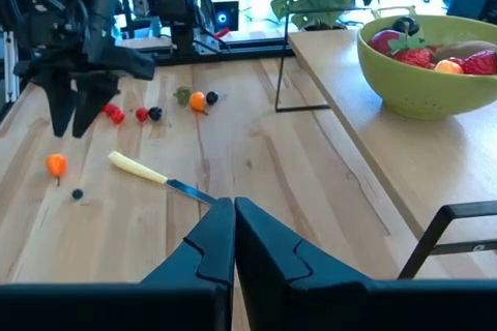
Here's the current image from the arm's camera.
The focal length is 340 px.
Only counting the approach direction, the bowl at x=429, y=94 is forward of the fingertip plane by 19.1 cm.
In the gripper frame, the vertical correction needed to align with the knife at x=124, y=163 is 13.1 cm down.
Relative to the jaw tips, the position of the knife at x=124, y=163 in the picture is higher.
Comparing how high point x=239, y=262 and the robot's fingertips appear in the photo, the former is lower.
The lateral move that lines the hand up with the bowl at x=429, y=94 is 17.9 cm to the right.
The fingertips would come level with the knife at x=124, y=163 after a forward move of 38.2 cm.
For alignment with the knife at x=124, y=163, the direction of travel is left.
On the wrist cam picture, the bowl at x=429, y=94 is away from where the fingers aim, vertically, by 0.7 cm up.
